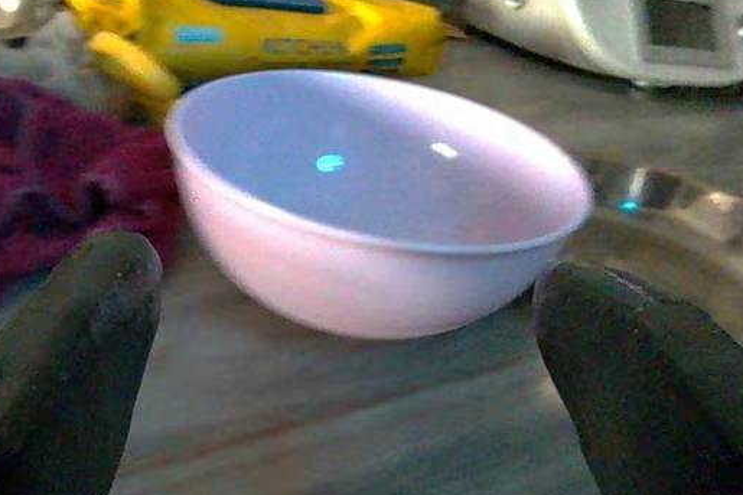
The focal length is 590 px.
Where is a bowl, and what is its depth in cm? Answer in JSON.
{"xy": [372, 207], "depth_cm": 25.3}
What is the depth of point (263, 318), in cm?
20.7
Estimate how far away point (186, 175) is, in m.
0.18
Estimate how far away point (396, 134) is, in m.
0.26
